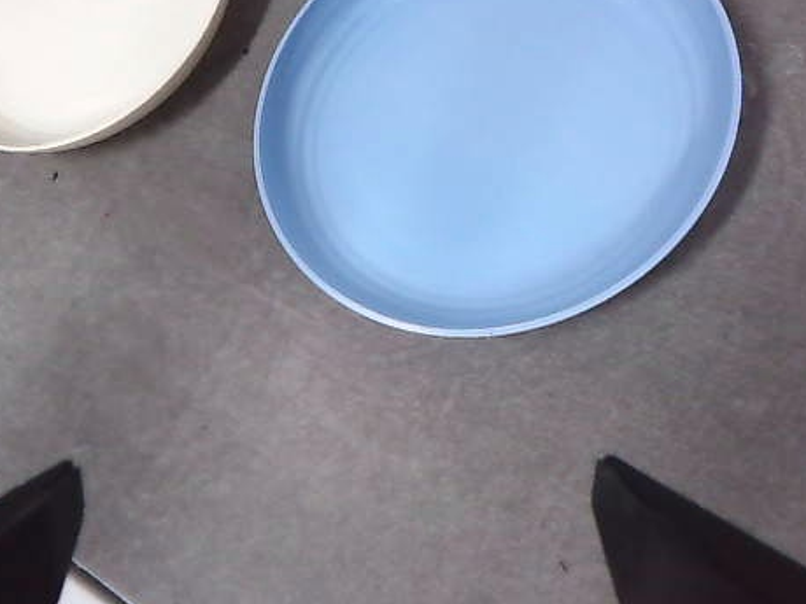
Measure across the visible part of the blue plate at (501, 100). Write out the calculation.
Physical span ~ 19.7 cm
Edges: (258, 117), (738, 117)
Apparent span = 738 - 258 = 480 px
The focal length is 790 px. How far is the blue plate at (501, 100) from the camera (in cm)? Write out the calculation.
Distance = focal length * physical span / apparent span = 790 * 19.7 / 480 = 32.4 cm
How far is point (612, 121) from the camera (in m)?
0.331
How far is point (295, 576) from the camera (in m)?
0.326
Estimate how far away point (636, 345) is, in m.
0.308
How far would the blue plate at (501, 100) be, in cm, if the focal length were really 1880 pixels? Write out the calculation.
Distance = focal length * physical span / apparent span = 1880 * 19.7 / 480 = 77.2 cm
